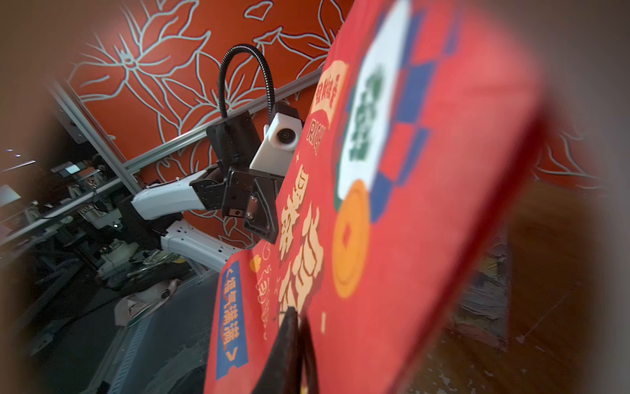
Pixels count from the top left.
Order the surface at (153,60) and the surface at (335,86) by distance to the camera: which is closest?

the surface at (335,86)

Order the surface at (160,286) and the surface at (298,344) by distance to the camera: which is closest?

the surface at (298,344)

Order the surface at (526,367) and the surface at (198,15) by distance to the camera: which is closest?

the surface at (526,367)

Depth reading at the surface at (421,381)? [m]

0.353 meters

